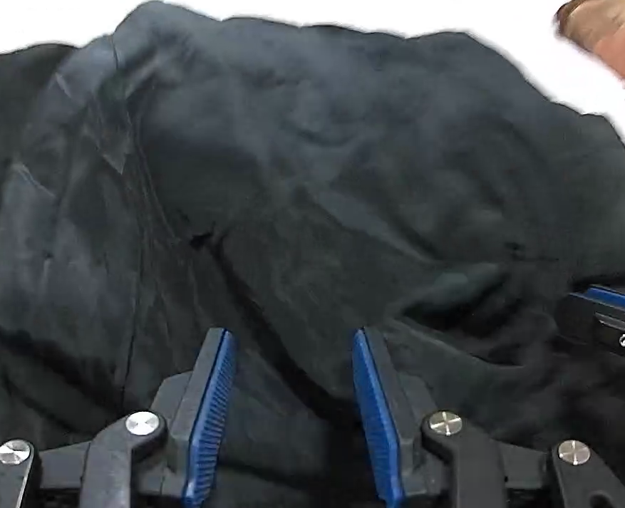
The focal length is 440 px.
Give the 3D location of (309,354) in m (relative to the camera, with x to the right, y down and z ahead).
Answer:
(-0.001, 0.030, 0.131)

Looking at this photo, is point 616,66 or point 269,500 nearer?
point 269,500

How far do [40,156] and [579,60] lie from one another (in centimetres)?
77.3

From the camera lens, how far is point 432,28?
47.7cm

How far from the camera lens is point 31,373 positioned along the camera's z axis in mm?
110

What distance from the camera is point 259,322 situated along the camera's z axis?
5.28 inches

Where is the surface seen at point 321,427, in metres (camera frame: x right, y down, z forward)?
(0.003, 0.053, 0.126)

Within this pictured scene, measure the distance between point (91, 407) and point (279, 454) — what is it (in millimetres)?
57

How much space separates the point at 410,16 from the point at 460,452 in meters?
0.544

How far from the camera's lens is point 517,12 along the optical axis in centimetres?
67.6

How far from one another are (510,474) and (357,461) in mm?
65

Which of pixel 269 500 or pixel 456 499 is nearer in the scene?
pixel 456 499

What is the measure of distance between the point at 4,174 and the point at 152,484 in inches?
4.86

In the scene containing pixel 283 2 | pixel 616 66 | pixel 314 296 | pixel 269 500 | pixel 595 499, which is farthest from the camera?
pixel 616 66

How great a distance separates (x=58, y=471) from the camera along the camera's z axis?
0.206ft

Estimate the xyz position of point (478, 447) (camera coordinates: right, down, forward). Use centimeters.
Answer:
(2.9, 3.4, 6.8)

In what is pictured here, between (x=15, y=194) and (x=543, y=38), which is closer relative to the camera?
(x=15, y=194)

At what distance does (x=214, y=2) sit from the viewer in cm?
38.1

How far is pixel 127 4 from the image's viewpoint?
32.8cm

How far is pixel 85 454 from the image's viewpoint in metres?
0.068

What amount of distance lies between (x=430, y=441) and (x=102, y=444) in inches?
2.27

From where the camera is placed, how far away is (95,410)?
0.375 feet

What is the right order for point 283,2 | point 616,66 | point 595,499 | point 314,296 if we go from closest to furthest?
1. point 595,499
2. point 314,296
3. point 283,2
4. point 616,66
